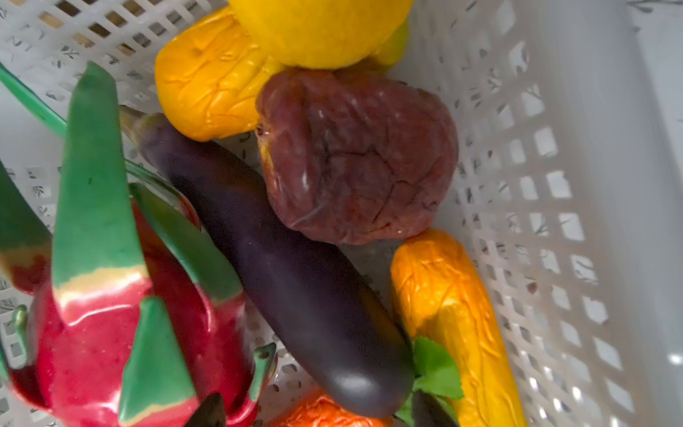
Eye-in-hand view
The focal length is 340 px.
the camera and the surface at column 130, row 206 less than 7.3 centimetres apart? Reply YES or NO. NO
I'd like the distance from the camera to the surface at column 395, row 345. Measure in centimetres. About 13.8 centimetres from the camera.
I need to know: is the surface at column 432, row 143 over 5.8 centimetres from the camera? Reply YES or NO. YES
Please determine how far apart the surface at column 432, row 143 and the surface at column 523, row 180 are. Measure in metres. It's about 0.031 metres.
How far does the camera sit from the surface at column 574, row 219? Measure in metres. 0.095 metres.
